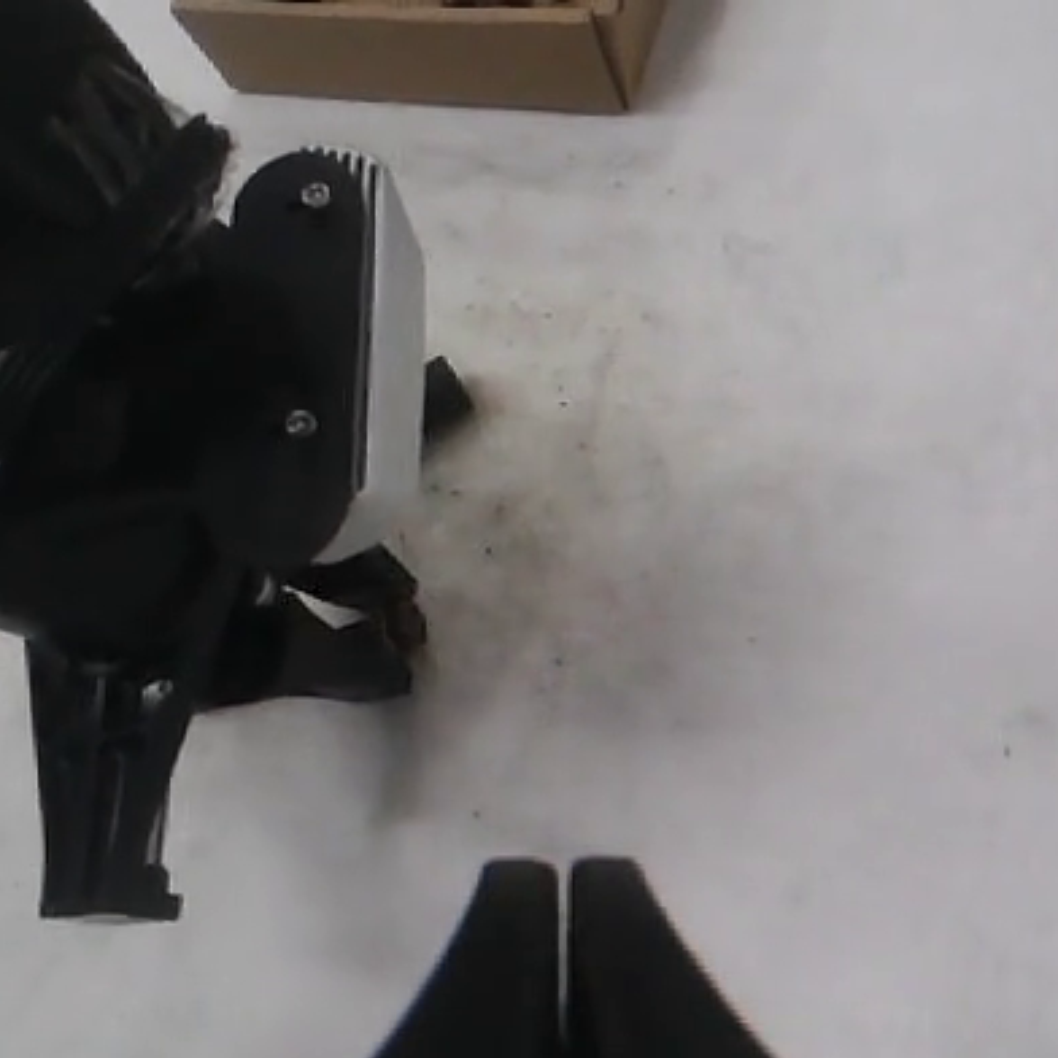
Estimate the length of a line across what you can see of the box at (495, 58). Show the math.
Physical size: about 15.2 cm
Endpoints: (209, 58), (651, 58)
Size in pixels = 651 - 209 = 442 px
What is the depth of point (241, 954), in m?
0.337
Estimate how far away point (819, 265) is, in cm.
37.4
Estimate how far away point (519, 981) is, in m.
0.092
